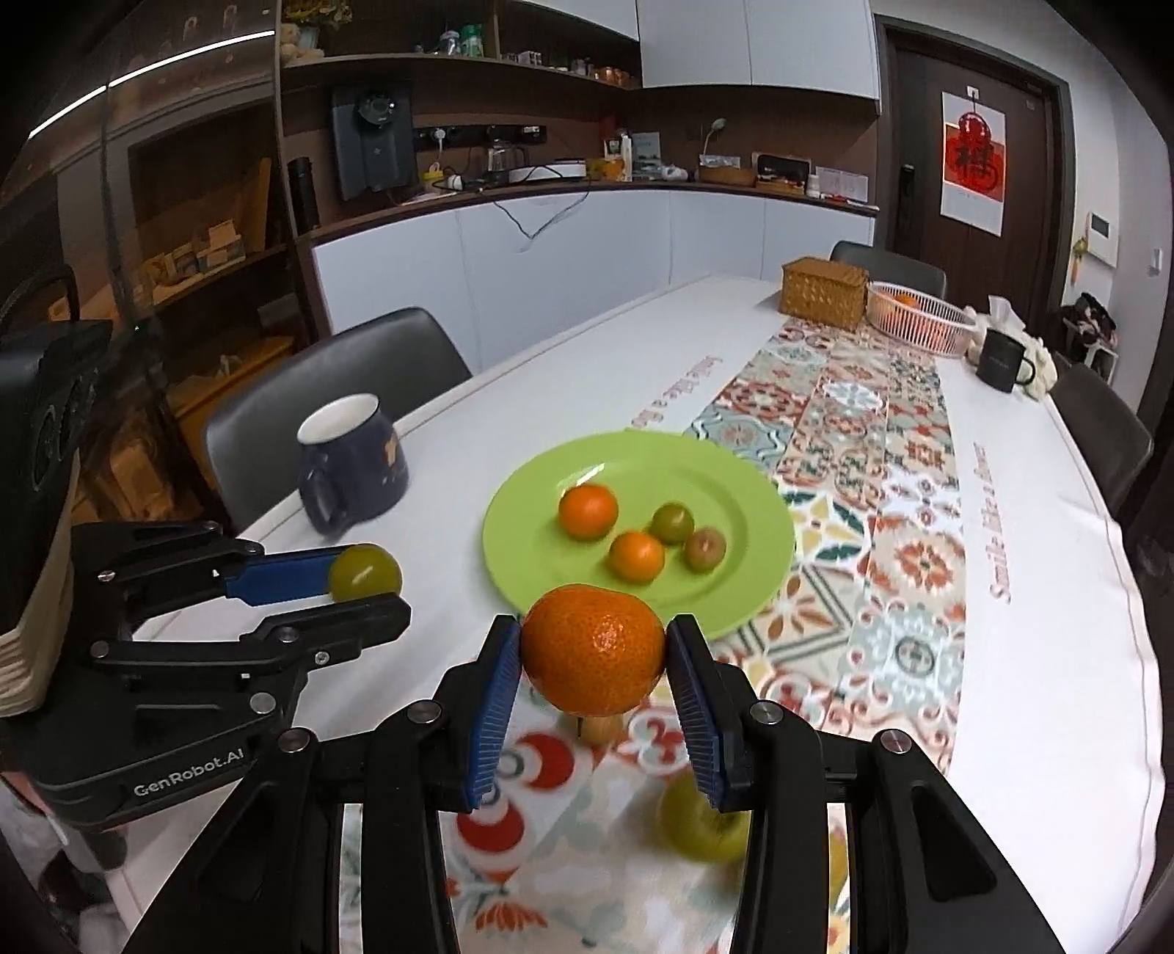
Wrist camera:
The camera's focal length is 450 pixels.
[request] What's the minimum gripper opening that fits around the tangerine? Report lengths in inches.
[reply] 1.4 inches
[request] From the camera, how far is the tangerine? Report lengths in inches.
[reply] 4.1 inches
